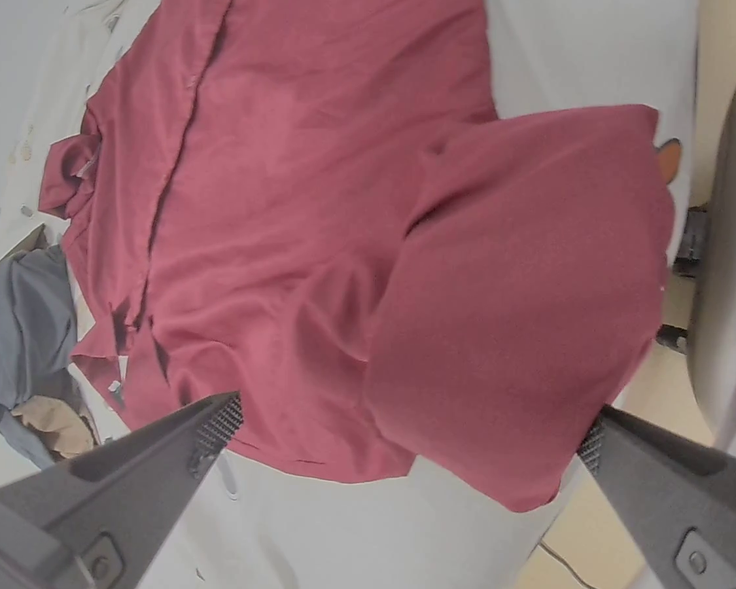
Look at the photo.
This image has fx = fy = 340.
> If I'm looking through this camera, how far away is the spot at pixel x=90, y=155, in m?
Depth: 0.332m.
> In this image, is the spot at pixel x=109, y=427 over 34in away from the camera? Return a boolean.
false
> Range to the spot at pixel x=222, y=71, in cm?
The camera is 22.3cm from the spot at pixel x=222, y=71.
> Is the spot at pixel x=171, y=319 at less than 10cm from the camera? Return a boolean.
false
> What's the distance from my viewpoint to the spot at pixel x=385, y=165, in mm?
149mm, roughly.
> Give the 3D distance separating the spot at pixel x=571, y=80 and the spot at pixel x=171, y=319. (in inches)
Straight line: 11.6in.
